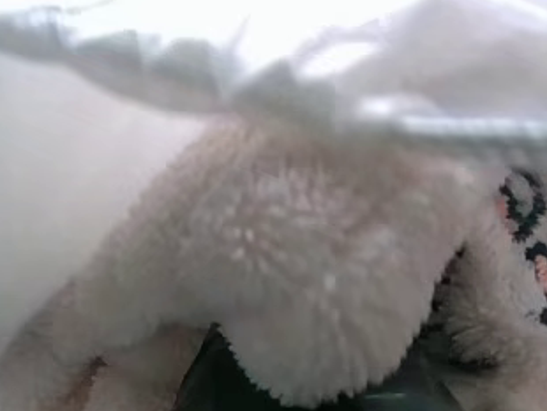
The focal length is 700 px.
1. how far away is the spot at pixel (x=36, y=355) from the camera in this shot
No need to be exact.
Around 0.08 m.
2. Which object lies further away from the lens, the spot at pixel (x=286, y=318) or the spot at pixel (x=526, y=263)?
My answer is the spot at pixel (x=526, y=263).
3. For the log: distance between the spot at pixel (x=129, y=288) and the spot at pixel (x=456, y=182)? No need to be exact.
approx 0.03 m
4. How far would I have to move to get from the spot at pixel (x=36, y=355) to the spot at pixel (x=526, y=263) in a straight line? No need to be exact.
About 0.06 m apart.
5. Distance between the spot at pixel (x=286, y=318) and the spot at pixel (x=505, y=267) please
No need to be exact.
About 0.03 m apart.
